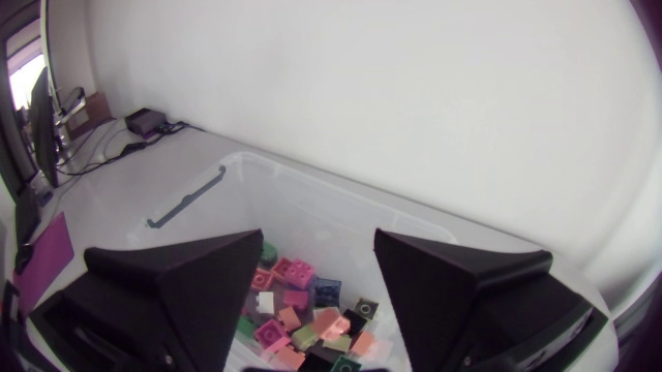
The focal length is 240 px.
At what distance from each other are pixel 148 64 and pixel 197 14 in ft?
1.449

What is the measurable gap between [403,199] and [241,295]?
0.451 m

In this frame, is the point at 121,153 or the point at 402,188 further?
the point at 121,153

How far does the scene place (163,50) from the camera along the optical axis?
617 millimetres

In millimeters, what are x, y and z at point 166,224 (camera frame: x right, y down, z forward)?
(-173, 56, 216)

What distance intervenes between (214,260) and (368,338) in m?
0.258

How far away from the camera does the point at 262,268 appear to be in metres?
0.342

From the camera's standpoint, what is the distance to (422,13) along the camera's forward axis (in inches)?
11.36

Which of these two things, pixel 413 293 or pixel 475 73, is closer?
pixel 413 293

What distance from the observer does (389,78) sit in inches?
15.00

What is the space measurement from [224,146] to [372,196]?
1.431 feet

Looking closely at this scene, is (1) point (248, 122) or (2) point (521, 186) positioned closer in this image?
(2) point (521, 186)

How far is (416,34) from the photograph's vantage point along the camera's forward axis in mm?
315

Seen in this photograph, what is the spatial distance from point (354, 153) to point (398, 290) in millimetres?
434

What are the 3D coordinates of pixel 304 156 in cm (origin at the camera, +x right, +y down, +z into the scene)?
(-4.2, -4.3, 57.9)

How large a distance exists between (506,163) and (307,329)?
434mm

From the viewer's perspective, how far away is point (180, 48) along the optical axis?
0.574 m

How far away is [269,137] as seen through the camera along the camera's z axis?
602mm

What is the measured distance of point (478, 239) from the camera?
15.37 inches

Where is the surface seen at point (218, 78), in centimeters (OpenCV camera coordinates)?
(-28.5, -26.7, 57.1)

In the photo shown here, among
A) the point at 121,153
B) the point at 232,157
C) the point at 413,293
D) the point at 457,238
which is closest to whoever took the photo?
the point at 413,293

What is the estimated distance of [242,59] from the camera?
50.2 cm

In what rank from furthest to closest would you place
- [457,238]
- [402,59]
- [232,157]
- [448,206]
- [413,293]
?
[448,206], [457,238], [402,59], [232,157], [413,293]
